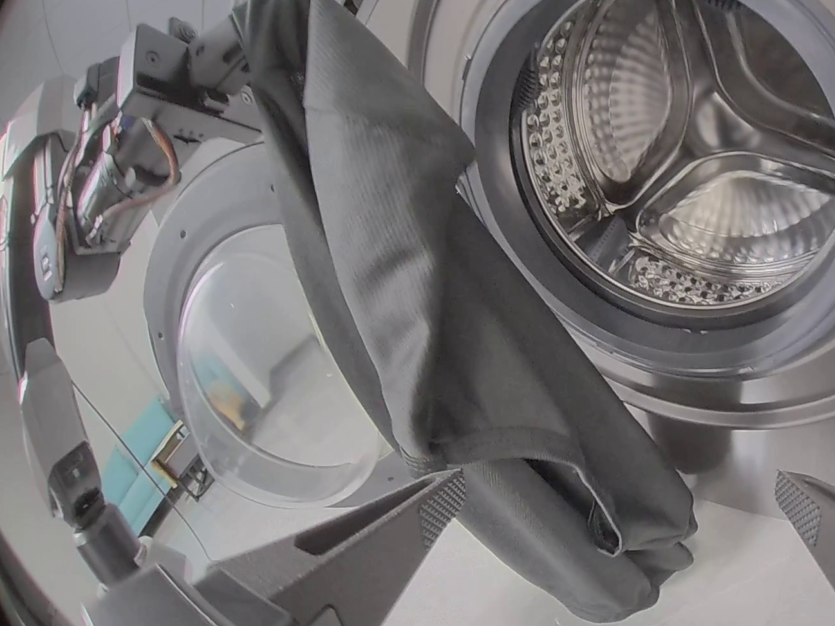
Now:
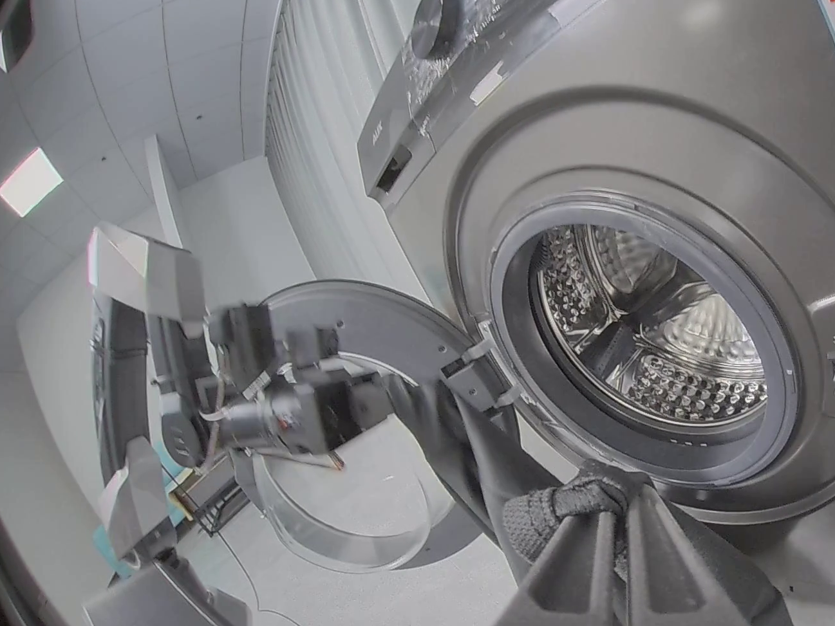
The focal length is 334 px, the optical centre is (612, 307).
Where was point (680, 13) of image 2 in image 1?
out of view
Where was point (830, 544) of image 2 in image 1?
out of view
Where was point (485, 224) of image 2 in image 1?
[459, 31]
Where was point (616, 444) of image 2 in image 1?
[616, 330]
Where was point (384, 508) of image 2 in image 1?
[336, 431]
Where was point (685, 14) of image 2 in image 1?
out of view
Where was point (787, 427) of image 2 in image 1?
out of view
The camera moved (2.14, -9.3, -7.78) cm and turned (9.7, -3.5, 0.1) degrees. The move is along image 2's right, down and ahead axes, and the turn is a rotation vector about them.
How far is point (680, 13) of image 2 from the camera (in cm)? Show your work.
Same point in image 1: out of view, so can't triangulate
Estimated depth ≈ 13.1 cm
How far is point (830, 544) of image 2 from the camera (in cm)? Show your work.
Same point in image 1: out of view, so can't triangulate
Estimated depth ≈ 26.3 cm
